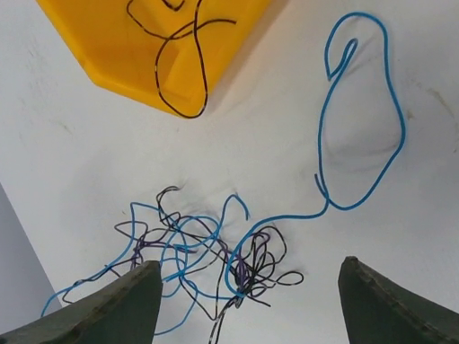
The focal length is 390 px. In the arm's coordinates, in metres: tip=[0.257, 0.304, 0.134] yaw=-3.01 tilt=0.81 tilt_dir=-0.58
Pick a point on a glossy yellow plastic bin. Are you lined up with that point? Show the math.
Glossy yellow plastic bin: at (133, 39)
Going straight down, the gripper lands at: (373, 189)
Gap right in the image ~ -0.160 m
Gap up in the image ~ 0.086 m
Image right, in the arm's axes = (cos(yaw), sin(yaw)) = (cos(-3.01), sin(-3.01)) = (-0.991, -0.131)
Image up, in the arm's axes = (-sin(yaw), cos(yaw)) = (0.131, -0.991)
Move = gap right * image right + gap up * image up = -0.160 * (-0.991, -0.131) + 0.086 * (0.131, -0.991) = (0.170, -0.064) m
New position = tip + move = (0.257, 0.304) + (0.170, -0.064) = (0.427, 0.240) m
Length of the move = sqrt(0.170**2 + (-0.064)**2) = 0.182 m
Lined up (within 0.02 m)? 0.182 >= 0.02, so no
